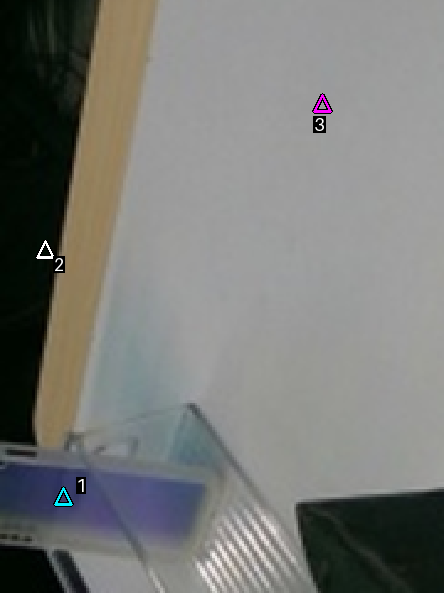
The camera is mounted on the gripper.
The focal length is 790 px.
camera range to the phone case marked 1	428 millimeters
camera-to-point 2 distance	1698 millimeters
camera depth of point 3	320 millimeters
